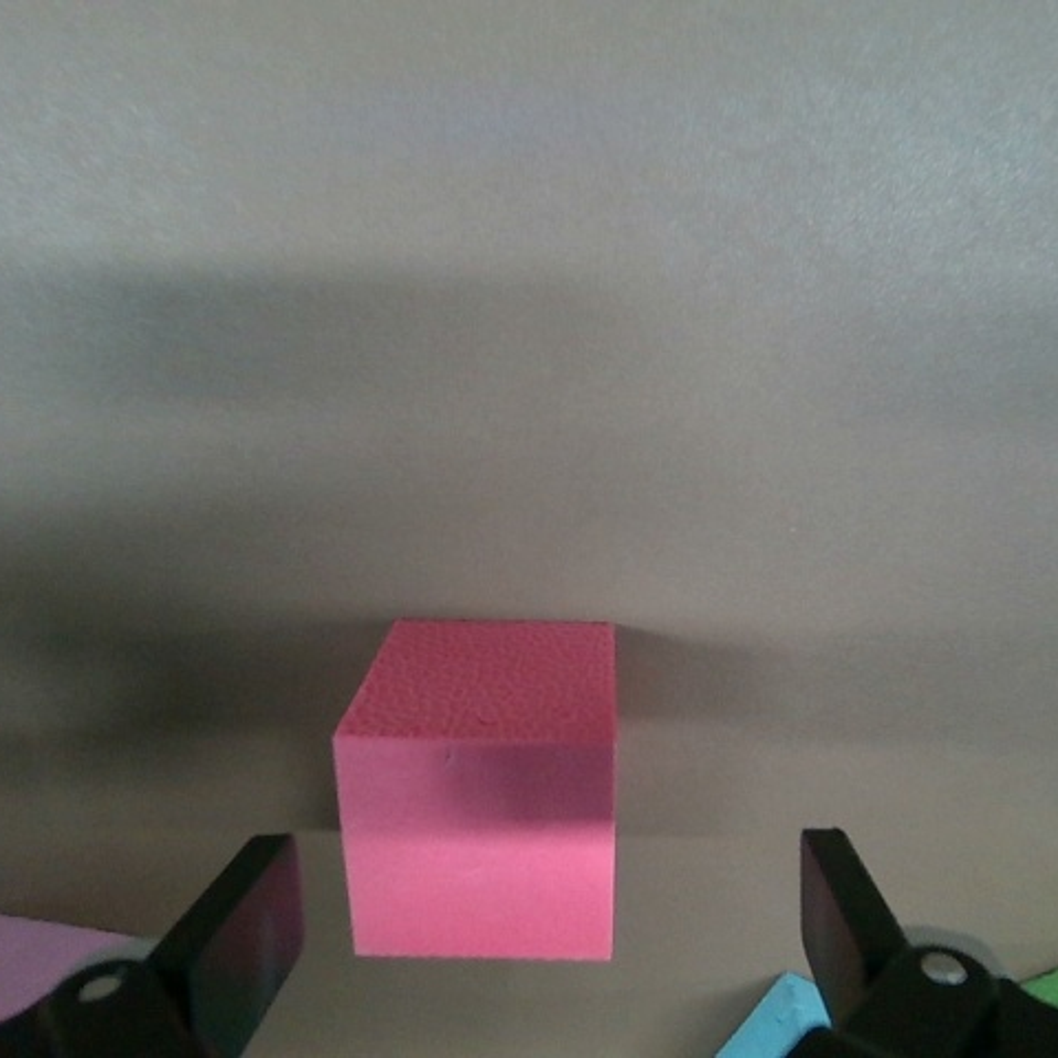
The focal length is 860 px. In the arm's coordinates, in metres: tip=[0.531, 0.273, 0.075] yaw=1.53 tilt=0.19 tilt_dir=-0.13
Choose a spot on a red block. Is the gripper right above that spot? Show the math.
Red block: at (483, 818)
Where the gripper would land: (558, 791)
Offset right in the image ~ -0.016 m
Offset up in the image ~ -0.006 m
Image right, in the arm's axes = (cos(yaw), sin(yaw)) = (cos(1.53), sin(1.53)) = (0.041, 0.999)
Image up, in the arm's axes = (-sin(yaw), cos(yaw)) = (-0.999, 0.041)
Move = offset right * image right + offset up * image up = -0.016 * (0.041, 0.999) + (-0.006) * (-0.999, 0.041) = (0.005, -0.016) m
Target = tip + move = (0.531, 0.273) + (0.005, -0.016) = (0.536, 0.257) m
Length of the move = sqrt(0.005**2 + (-0.016)**2) = 0.017 m
Lined up (within 0.02 m)? 0.017 < 0.02, so yes
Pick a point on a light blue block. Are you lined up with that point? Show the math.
Light blue block: at (781, 1019)
Where the gripper would land: (558, 791)
Offset right in the image ~ 0.063 m
Offset up in the image ~ -0.117 m
Image right, in the arm's axes = (cos(yaw), sin(yaw)) = (cos(1.53), sin(1.53)) = (0.041, 0.999)
Image up, in the arm's axes = (-sin(yaw), cos(yaw)) = (-0.999, 0.041)
Move = offset right * image right + offset up * image up = 0.063 * (0.041, 0.999) + (-0.117) * (-0.999, 0.041) = (0.119, 0.058) m
Target = tip + move = (0.531, 0.273) + (0.119, 0.058) = (0.650, 0.331) m
Length of the move = sqrt(0.119**2 + 0.058**2) = 0.132 m
Lined up (within 0.02 m)? 0.132 >= 0.02, so no
